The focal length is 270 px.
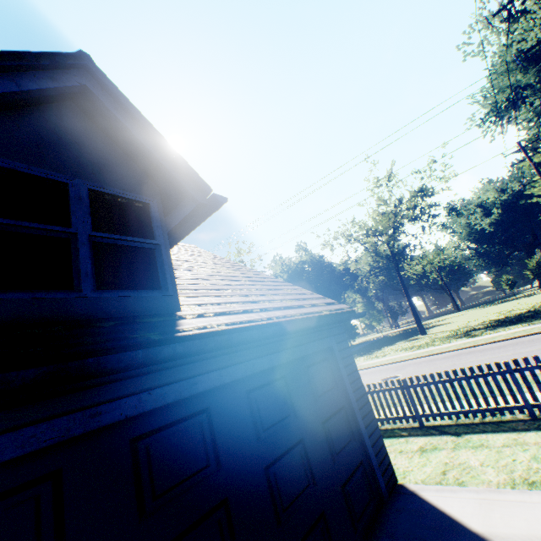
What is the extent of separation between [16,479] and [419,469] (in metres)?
6.65

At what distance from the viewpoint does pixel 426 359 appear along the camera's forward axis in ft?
57.0

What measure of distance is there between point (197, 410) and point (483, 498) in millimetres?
4823

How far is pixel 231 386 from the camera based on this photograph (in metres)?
3.47

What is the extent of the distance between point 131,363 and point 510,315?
34599 mm

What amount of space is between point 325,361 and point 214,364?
2712mm

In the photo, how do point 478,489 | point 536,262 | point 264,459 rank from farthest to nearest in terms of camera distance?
point 536,262
point 478,489
point 264,459

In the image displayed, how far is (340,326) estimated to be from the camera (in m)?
6.23

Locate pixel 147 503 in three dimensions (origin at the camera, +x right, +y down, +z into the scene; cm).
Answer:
(-107, 203, 236)

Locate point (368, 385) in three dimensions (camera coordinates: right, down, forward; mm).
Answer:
(3153, 3698, 8734)

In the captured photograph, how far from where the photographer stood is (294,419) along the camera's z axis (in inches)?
160

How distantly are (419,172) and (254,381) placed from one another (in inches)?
1458

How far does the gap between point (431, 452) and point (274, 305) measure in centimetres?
507

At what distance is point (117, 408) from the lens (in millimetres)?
2430

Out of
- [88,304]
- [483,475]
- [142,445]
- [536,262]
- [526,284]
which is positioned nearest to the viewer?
[142,445]

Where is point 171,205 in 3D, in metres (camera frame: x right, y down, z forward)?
(-1.57, -1.02, 4.29)

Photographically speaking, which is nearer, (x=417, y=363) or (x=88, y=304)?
(x=88, y=304)

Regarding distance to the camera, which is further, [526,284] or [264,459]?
[526,284]

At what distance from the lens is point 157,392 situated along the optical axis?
274 cm

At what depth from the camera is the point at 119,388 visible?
2.51 m

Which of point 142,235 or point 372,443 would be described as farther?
point 372,443

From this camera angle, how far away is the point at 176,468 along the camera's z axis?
263 cm

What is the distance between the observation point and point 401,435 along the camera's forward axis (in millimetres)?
7406
